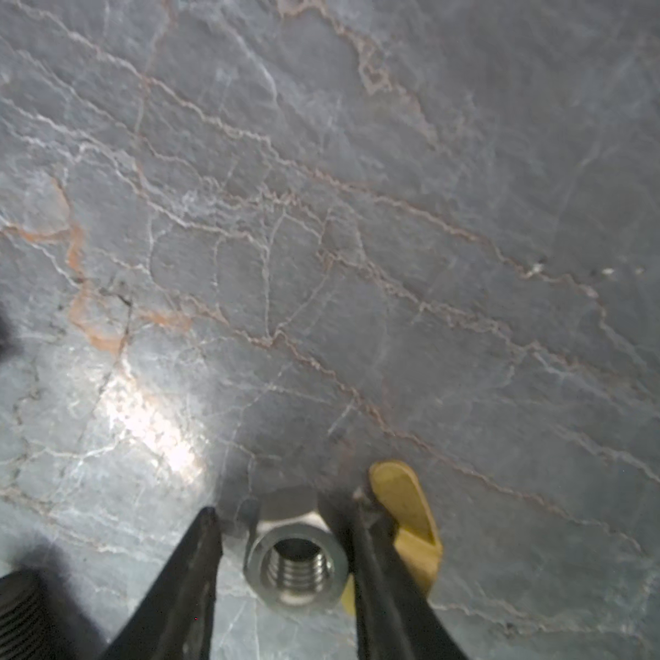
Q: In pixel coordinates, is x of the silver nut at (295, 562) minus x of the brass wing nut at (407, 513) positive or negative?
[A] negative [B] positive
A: [A] negative
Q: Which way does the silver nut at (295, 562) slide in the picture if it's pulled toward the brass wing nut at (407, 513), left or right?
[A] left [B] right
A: [B] right
